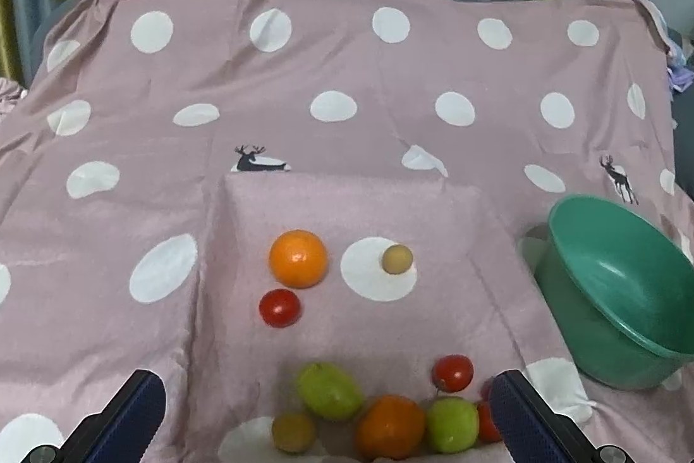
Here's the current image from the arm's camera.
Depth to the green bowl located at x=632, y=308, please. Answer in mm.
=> 328 mm or so.
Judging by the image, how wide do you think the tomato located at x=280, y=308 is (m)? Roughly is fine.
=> I'd put it at 0.03 m.
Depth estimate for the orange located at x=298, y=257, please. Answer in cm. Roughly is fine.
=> That's 30 cm.
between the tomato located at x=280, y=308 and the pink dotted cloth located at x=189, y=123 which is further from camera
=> The pink dotted cloth, by depth.
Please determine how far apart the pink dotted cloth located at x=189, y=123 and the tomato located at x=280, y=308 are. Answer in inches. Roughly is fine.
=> 14 in
